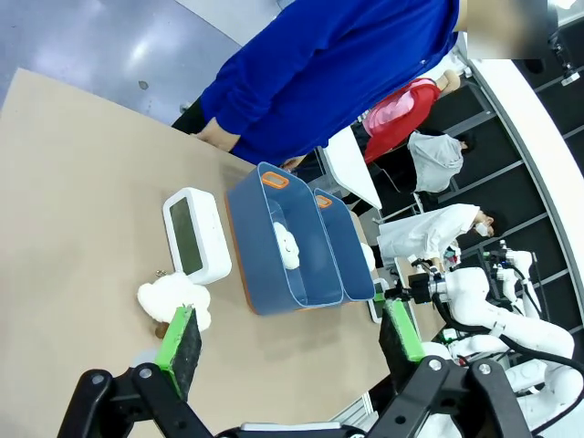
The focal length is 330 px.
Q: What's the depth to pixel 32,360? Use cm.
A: Looks like 24.1 cm.
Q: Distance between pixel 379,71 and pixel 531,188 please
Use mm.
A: I'd say 4443 mm.
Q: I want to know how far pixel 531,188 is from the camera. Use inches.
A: I'd say 146.7 in.
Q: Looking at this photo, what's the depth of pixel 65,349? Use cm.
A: Around 27.9 cm.
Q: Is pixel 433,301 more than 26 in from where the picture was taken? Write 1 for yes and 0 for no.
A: 1
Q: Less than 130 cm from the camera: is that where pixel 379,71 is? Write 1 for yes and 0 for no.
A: 1
